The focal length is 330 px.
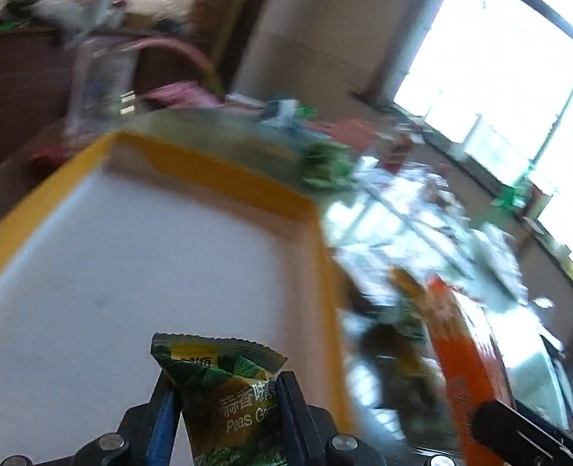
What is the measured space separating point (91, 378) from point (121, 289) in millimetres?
69

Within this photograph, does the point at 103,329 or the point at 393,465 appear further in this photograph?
the point at 103,329

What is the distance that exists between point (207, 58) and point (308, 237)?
159.3cm

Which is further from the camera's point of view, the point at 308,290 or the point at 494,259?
the point at 494,259

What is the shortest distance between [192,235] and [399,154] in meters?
0.784

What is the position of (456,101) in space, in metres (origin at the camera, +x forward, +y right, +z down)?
(1.543, 0.931, -0.735)

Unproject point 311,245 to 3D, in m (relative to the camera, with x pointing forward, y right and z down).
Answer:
(0.325, 0.024, 0.012)

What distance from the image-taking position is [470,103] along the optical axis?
1506mm

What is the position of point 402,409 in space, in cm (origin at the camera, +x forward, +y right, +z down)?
(22.5, 9.6, 13.1)

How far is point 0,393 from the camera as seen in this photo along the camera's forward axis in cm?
10.6

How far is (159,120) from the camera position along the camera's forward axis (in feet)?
1.559

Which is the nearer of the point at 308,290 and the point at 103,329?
the point at 103,329

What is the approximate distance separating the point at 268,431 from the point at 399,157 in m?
0.927

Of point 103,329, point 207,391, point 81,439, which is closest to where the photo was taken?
point 207,391

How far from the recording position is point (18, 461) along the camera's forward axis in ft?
0.149

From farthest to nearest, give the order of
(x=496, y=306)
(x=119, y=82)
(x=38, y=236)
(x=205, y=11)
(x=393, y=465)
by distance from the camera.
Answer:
(x=205, y=11)
(x=496, y=306)
(x=119, y=82)
(x=38, y=236)
(x=393, y=465)

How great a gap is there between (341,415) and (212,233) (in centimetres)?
18.2

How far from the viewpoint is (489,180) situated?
1.493 m

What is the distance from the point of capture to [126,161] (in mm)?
294

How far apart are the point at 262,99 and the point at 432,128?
0.995 meters

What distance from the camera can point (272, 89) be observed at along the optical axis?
1.897m

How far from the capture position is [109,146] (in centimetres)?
27.7

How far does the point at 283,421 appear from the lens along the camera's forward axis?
0.282ft
